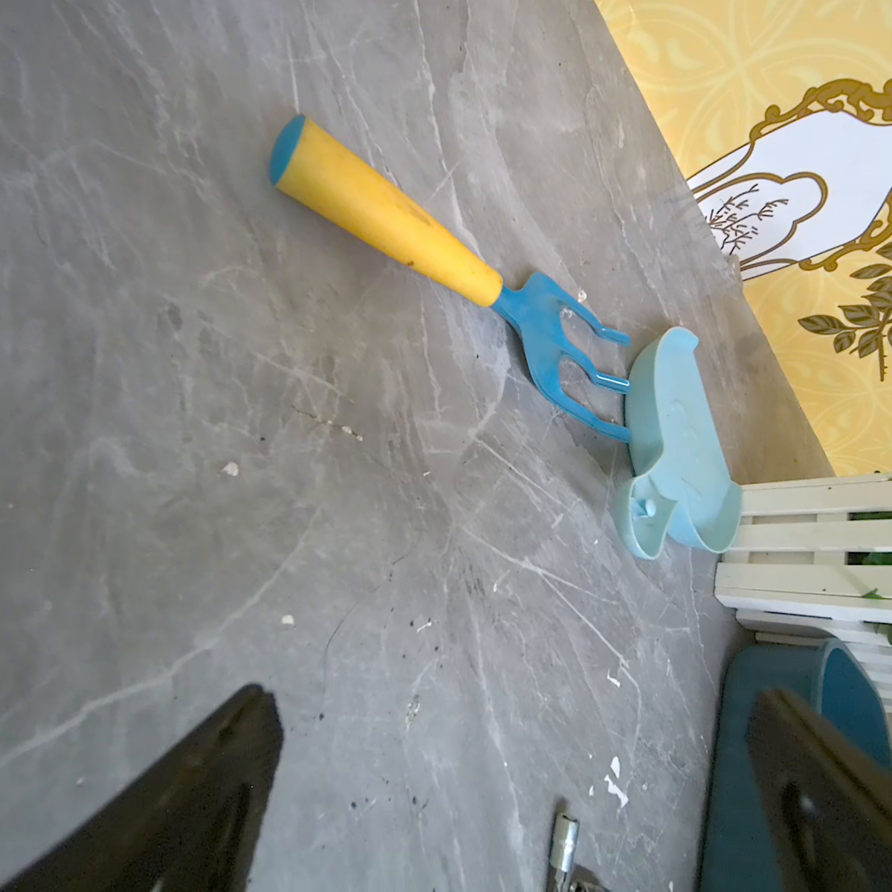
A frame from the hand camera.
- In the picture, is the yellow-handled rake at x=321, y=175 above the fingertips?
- Yes.
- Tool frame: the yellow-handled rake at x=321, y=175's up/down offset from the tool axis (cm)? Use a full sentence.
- In the wrist camera image, the vertical offset of the yellow-handled rake at x=321, y=175 from the gripper's pointing line is 8.5 cm up.
